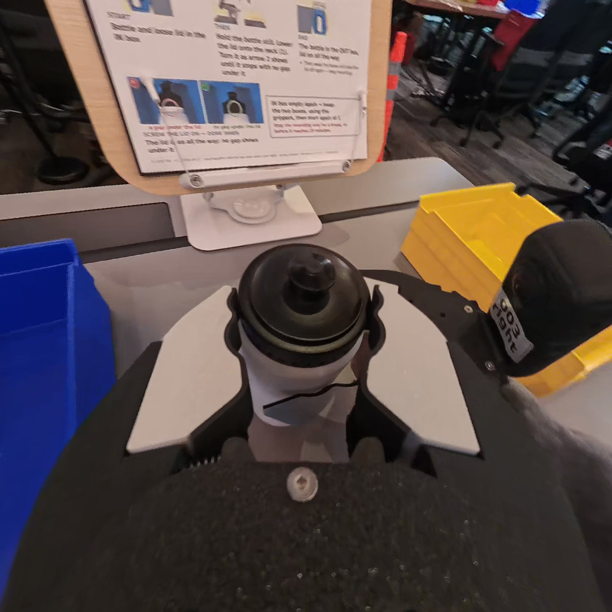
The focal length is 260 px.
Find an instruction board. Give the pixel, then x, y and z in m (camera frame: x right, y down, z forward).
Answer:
(231, 83), at (-0.078, -0.234, 0.269)

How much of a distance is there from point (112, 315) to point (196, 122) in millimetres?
245

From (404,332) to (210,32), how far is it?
1.113 ft

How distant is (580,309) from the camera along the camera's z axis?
0.10 m

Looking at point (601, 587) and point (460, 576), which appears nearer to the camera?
point (460, 576)

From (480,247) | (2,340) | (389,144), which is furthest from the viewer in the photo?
(389,144)

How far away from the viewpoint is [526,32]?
1.80m

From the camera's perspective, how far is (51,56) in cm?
103.2

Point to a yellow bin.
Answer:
[463, 238]

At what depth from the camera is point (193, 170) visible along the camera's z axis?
0.929ft

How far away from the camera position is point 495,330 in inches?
6.69

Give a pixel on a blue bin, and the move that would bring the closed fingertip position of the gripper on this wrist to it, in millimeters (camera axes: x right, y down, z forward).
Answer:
(40,331), offset (-303, 39, 151)

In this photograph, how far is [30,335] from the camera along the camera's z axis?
29.1 centimetres

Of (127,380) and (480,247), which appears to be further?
(480,247)

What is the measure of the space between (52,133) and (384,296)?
2.52 meters

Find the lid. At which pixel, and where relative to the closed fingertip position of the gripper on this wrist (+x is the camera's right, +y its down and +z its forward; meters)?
(303, 317), offset (0.000, 0.015, -0.030)

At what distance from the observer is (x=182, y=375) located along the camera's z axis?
0.08 metres

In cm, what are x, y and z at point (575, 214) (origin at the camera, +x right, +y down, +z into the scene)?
(180.6, -60.9, 171.9)

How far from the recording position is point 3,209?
1.275 ft

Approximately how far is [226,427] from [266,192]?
49.2 cm

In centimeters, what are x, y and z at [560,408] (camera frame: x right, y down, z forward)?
(33.0, 13.3, 33.3)
